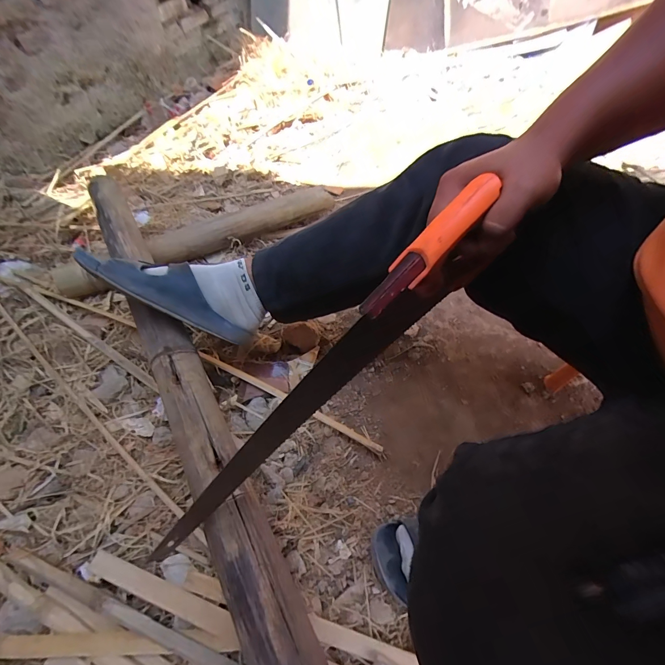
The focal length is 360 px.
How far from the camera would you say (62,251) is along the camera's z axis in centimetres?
86.5

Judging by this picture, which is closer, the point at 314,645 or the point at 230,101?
the point at 314,645

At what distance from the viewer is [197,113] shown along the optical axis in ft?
4.481

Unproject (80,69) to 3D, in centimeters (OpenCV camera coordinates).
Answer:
(-90.1, -94.2, 128.4)

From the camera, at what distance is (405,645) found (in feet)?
1.492

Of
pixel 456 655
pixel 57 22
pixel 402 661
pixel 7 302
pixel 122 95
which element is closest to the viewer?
pixel 456 655

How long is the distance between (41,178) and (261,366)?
3.596ft

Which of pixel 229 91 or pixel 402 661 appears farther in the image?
pixel 229 91

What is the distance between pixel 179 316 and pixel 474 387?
53.6cm

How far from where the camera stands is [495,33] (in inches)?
59.72

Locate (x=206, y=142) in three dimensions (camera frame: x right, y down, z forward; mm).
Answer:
(-390, -589, 1111)

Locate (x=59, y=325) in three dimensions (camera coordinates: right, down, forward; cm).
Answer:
(-56.8, -1.5, 74.6)

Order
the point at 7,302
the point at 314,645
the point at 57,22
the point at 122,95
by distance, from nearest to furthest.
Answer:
the point at 314,645
the point at 7,302
the point at 57,22
the point at 122,95

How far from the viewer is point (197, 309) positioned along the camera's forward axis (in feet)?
1.731

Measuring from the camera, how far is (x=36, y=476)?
563 millimetres

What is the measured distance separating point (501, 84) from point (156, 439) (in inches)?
71.73

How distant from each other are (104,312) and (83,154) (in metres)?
0.849

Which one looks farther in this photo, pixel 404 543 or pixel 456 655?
pixel 404 543

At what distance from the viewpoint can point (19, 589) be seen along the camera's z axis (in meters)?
0.467

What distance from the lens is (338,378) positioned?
38.9 centimetres

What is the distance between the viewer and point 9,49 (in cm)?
109.6

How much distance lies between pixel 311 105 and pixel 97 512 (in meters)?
1.461

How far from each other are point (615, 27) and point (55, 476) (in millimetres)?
2331
